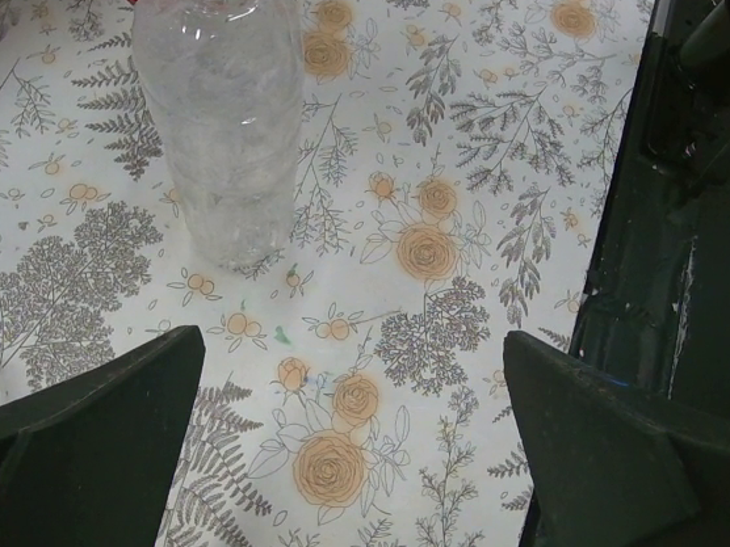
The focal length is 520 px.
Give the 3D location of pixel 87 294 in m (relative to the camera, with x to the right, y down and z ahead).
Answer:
(-0.162, 0.012, 0.296)

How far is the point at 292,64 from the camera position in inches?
7.25

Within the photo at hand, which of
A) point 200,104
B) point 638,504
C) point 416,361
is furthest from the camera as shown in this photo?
point 416,361

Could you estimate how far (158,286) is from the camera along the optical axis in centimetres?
30.5

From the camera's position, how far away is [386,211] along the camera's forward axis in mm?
345

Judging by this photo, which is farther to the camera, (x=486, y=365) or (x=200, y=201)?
(x=486, y=365)

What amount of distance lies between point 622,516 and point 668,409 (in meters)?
0.020

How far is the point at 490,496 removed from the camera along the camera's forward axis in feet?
0.955

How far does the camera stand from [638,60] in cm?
43.1

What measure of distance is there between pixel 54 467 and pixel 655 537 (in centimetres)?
9.5

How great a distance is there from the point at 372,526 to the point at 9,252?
26.2 centimetres

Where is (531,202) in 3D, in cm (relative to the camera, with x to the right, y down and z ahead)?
(11.7, -5.0, 36.5)

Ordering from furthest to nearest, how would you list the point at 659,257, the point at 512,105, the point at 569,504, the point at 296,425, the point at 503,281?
the point at 512,105, the point at 659,257, the point at 503,281, the point at 296,425, the point at 569,504

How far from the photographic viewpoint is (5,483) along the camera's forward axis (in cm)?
6.9

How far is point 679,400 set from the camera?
0.329 metres

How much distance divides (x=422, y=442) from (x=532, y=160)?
217 millimetres

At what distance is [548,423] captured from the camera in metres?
0.120

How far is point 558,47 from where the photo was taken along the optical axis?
0.422 metres

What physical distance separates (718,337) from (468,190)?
0.197 m

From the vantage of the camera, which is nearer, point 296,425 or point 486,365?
point 296,425

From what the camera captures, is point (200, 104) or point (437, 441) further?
point (437, 441)

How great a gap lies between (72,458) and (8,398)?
0.238 metres

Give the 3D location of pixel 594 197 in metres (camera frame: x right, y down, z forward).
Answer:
(0.166, -0.055, 0.374)
